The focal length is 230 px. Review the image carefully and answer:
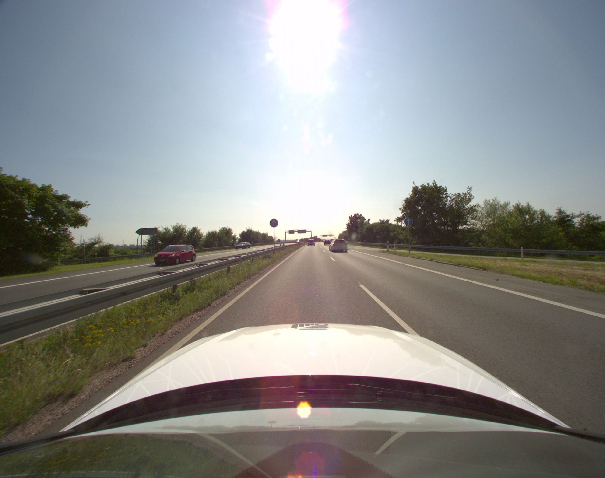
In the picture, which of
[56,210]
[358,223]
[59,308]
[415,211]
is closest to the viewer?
[59,308]

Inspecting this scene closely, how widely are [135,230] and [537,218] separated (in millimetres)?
42914

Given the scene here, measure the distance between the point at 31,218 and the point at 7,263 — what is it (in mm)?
3126

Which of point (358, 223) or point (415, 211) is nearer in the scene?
point (415, 211)

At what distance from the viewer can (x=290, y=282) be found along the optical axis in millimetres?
8039

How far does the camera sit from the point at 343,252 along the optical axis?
25.1 m

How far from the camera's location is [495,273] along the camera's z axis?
950cm

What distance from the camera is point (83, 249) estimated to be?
91.9 feet

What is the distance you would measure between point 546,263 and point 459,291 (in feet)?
44.3

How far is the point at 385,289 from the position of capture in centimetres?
667

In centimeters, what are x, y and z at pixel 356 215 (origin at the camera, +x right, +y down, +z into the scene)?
(1523, -676, 6950)

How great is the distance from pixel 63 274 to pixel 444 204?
3720cm

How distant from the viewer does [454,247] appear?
2685 cm

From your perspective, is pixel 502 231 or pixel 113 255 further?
pixel 113 255

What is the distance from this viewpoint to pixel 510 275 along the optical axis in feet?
29.5

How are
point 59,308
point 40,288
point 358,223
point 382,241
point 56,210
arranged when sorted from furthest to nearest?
point 358,223 > point 382,241 > point 56,210 > point 40,288 > point 59,308

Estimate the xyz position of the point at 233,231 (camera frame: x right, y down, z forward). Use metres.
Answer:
(-19.42, -1.71, 60.44)

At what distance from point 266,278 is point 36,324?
642 centimetres

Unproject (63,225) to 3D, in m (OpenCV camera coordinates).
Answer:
(-18.48, -0.91, 17.22)

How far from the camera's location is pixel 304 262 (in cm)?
1480

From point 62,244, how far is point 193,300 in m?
19.1

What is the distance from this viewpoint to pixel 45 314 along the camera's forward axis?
2.85 meters

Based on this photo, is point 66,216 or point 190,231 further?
point 190,231
